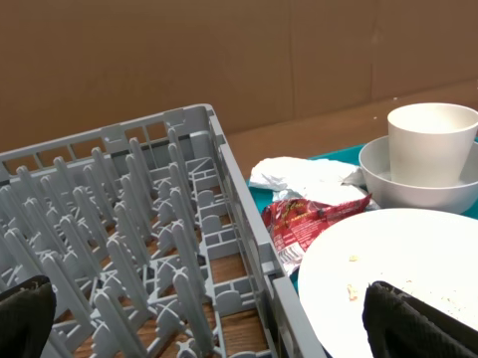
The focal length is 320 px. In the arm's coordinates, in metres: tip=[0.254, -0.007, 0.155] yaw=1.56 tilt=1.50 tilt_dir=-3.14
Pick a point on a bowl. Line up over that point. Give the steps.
Bowl: at (452, 199)
Spot straight below the gripper: below the image
Offset right in the image ~ 0.197 m
Offset up in the image ~ 0.175 m
Image right, in the arm's axes = (cos(yaw), sin(yaw)) = (cos(1.56), sin(1.56)) = (0.011, 1.000)
Image up, in the arm's axes = (-sin(yaw), cos(yaw)) = (-1.000, 0.011)
Move = offset right * image right + offset up * image up = 0.197 * (0.011, 1.000) + 0.175 * (-1.000, 0.011) = (-0.173, 0.199) m
Target = tip + move = (0.254, -0.007) + (-0.173, 0.199) = (0.081, 0.192) m
Length of the move = sqrt((-0.173)**2 + 0.199**2) = 0.264 m
Lined up before the move (within 0.02 m)? 0.264 >= 0.02, so no
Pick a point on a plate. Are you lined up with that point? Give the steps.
Plate: at (454, 260)
Spot straight below the gripper: below the image
Offset right in the image ~ 0.178 m
Offset up in the image ~ 0.134 m
Image right, in the arm's axes = (cos(yaw), sin(yaw)) = (cos(1.56), sin(1.56)) = (0.011, 1.000)
Image up, in the arm's axes = (-sin(yaw), cos(yaw)) = (-1.000, 0.011)
Move = offset right * image right + offset up * image up = 0.178 * (0.011, 1.000) + 0.134 * (-1.000, 0.011) = (-0.132, 0.179) m
Target = tip + move = (0.254, -0.007) + (-0.132, 0.179) = (0.122, 0.172) m
Length of the move = sqrt((-0.132)**2 + 0.179**2) = 0.222 m
Lined up (within 0.02 m)? 0.222 >= 0.02, so no
